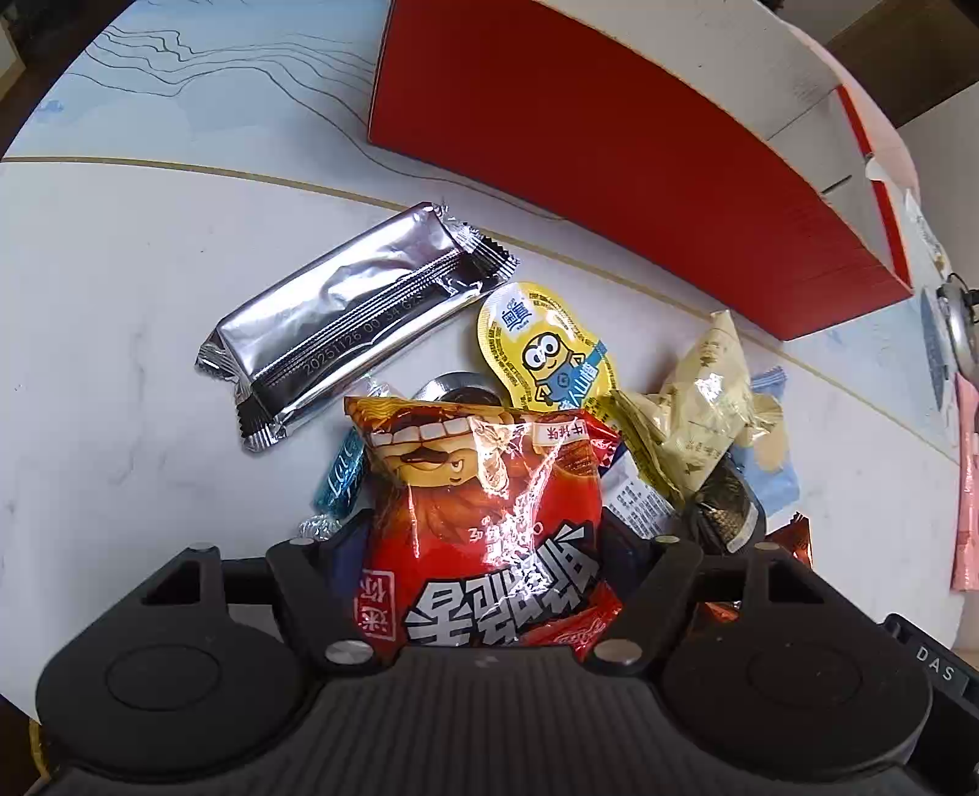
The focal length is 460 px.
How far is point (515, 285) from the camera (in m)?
0.182
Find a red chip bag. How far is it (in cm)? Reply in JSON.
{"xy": [484, 545], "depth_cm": 12.2}
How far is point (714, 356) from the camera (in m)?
0.175
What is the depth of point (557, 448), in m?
0.138
